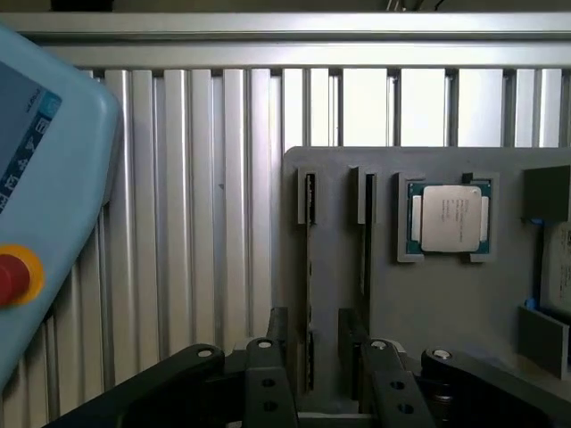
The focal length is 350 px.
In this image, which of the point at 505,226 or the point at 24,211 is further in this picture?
the point at 505,226

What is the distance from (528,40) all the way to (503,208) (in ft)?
0.384

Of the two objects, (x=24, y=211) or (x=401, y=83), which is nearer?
(x=24, y=211)

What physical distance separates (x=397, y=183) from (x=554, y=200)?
0.298 feet

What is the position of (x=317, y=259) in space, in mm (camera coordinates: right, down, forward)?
(22, 28, 235)

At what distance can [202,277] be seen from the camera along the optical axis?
9.58 inches

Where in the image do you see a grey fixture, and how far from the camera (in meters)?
(338,186), 0.233 meters

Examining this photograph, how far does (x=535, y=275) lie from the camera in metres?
0.235

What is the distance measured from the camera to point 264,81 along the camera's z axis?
237 millimetres

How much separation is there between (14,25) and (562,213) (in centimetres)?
36.6

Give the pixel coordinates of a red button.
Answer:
(12, 279)

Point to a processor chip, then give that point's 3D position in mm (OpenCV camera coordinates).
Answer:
[447, 219], at (102, 1, 220)

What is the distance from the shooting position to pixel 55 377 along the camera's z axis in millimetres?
249

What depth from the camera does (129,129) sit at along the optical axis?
9.39 inches

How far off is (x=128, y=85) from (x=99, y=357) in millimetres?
191

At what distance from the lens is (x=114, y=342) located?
0.245m

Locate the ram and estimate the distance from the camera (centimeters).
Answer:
(310,267), 23.0 centimeters

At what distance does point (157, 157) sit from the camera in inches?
9.50

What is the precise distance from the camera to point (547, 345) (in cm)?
21.1

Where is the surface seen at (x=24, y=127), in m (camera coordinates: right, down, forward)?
(-0.152, -0.053, 0.203)

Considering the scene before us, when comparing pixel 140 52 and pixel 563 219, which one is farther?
pixel 140 52
